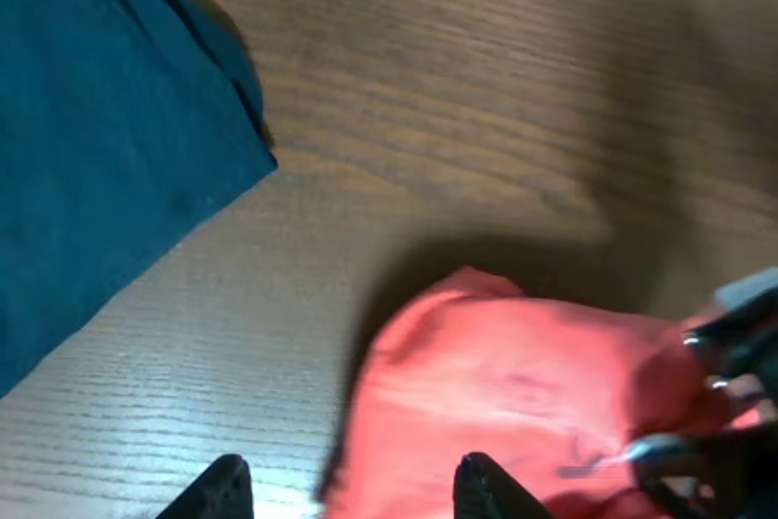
- To get the fabric at pixel (25, 99) out of the picture by the longest sideways route, do I slide it right or left?
- right
- To slide the red cloth at pixel (519, 377) toward the centre of the photo, which side of it should you push on, left or right?
- right
